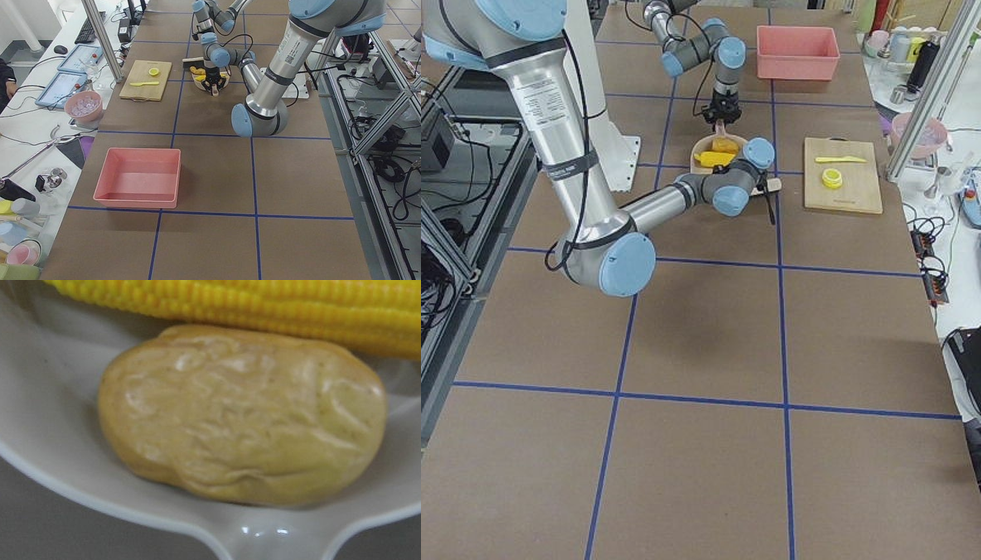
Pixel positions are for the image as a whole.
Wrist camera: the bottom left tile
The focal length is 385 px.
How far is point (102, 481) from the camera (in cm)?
12.6
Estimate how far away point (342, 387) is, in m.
0.126
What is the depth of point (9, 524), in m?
0.175
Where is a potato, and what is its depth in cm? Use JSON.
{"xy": [241, 413], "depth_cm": 12.4}
